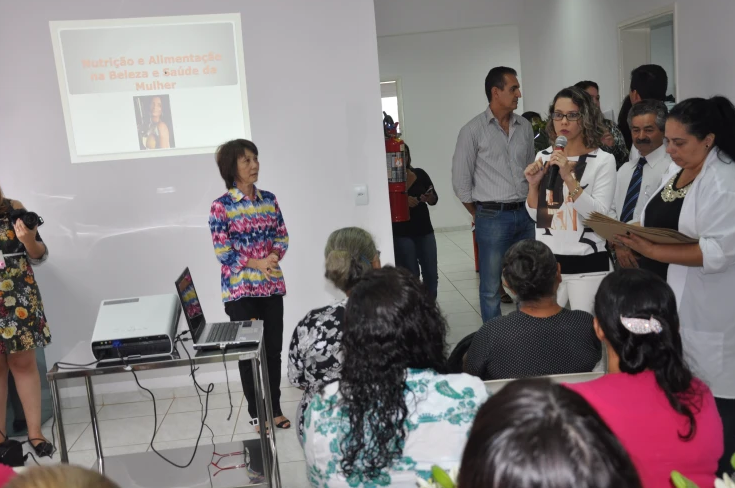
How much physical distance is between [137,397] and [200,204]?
141cm

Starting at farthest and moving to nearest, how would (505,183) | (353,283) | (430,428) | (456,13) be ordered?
1. (456,13)
2. (505,183)
3. (353,283)
4. (430,428)

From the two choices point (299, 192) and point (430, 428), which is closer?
point (430, 428)

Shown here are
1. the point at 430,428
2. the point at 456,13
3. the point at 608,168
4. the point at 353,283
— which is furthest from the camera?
the point at 456,13

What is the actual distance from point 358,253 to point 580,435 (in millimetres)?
1980

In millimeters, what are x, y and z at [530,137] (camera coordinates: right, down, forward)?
(1061, -694, 4295)

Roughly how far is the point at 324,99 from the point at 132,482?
262cm

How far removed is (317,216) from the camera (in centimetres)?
452

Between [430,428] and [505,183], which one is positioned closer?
[430,428]

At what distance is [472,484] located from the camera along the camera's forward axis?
0.75 m

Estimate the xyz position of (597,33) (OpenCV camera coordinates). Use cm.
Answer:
(219, -201, 628)

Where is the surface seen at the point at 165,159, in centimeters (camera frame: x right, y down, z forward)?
(-134, -56, 437)

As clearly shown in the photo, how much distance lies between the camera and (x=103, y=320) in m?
2.72

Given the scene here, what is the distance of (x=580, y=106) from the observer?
10.7 ft

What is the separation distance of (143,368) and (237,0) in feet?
8.62

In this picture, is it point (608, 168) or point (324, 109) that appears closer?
point (608, 168)

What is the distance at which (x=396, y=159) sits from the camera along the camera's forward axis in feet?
16.3

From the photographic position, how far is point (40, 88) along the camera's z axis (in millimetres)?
4218

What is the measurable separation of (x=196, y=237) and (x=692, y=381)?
11.6 ft

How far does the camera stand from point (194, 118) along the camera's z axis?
171 inches

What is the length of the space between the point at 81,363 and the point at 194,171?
197cm

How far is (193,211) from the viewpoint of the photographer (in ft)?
14.6

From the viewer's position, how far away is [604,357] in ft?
8.94
